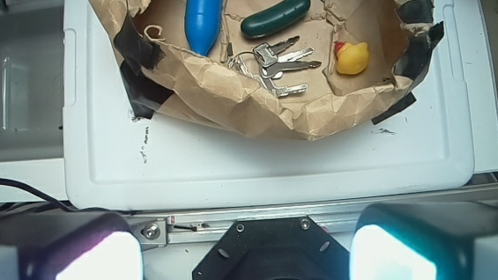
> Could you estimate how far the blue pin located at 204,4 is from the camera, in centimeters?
28cm
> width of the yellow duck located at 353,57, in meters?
0.03m
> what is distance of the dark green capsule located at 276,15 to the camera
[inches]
11in
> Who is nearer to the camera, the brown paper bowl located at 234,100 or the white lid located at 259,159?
The brown paper bowl
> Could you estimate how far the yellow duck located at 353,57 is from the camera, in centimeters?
27cm
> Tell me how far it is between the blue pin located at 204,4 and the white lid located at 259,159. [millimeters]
160mm
